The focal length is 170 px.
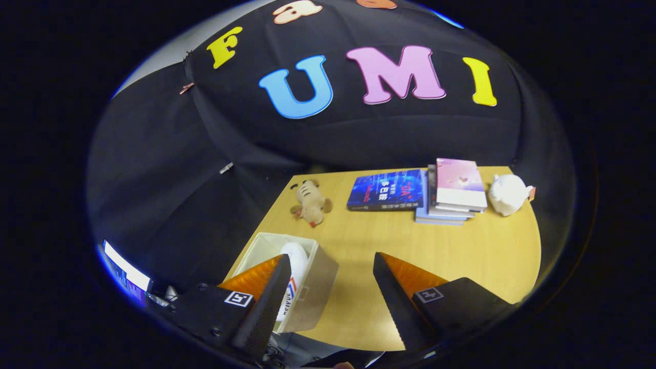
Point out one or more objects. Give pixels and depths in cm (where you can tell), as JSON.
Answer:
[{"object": "wooden table", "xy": [461, 256], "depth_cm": 32.8}, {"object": "lit screen", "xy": [125, 274]}, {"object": "pale open storage box", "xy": [316, 277], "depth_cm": 32.7}, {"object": "blue book", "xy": [387, 190], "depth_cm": 57.0}, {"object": "white shoe", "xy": [296, 259]}, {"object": "small plush toy", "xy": [310, 203], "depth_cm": 64.0}]

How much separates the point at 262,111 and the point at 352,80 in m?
0.51

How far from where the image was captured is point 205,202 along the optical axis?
810 millimetres

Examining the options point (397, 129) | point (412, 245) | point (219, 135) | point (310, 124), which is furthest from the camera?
point (219, 135)

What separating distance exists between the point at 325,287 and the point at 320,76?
852mm

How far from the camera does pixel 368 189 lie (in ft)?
2.04

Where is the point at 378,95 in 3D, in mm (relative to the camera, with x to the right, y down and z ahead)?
(184, -441, 556)

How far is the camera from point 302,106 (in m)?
0.68

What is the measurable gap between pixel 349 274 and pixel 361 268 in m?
0.04

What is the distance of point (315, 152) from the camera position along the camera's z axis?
34.70 inches

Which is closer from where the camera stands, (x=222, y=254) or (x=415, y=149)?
(x=415, y=149)

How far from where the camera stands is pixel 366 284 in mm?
376

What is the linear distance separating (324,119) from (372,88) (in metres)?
0.28

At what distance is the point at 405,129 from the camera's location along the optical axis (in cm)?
63.1

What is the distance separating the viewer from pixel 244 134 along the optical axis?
2.971ft

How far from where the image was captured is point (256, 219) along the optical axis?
3.587 feet

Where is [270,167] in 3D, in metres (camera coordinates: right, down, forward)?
(-0.424, -0.181, 1.070)

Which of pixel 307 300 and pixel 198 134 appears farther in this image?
pixel 198 134
